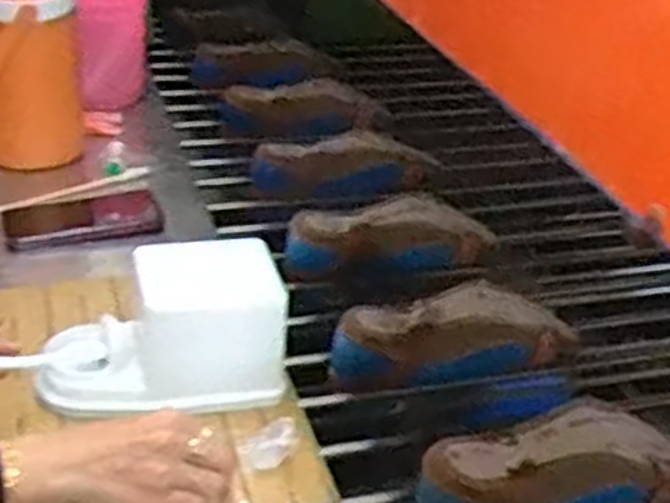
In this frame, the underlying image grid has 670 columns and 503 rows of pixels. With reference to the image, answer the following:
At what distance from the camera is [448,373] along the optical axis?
931 mm

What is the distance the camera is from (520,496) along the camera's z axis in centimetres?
76.8

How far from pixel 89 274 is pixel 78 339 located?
193mm

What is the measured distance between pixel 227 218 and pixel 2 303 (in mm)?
298

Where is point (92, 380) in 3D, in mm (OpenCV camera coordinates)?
(-188, 100, 774)

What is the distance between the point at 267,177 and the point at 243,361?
0.498 meters

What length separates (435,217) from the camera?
44.43 inches

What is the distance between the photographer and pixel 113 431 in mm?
667

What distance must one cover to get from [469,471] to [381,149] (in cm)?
61.7

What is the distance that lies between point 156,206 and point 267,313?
391 mm

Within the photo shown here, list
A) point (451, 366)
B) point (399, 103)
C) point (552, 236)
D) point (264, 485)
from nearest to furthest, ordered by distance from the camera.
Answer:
point (264, 485) → point (451, 366) → point (552, 236) → point (399, 103)

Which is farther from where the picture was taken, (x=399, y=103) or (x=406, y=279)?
(x=399, y=103)

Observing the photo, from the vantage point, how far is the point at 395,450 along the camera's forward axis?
87.0cm

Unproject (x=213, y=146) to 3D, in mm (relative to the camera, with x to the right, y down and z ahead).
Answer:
(-161, -139, 1308)

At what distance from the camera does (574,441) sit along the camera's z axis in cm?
80.4

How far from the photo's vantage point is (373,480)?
2.833 ft

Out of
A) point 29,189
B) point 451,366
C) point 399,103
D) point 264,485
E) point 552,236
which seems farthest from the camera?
point 399,103

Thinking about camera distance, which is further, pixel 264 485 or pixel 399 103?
pixel 399 103

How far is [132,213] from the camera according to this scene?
1.113m

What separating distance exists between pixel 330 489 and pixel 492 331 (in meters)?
0.269

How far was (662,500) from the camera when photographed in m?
0.802

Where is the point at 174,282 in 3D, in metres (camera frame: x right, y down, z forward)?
(-0.126, 0.024, 0.779)

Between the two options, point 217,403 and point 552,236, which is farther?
point 552,236
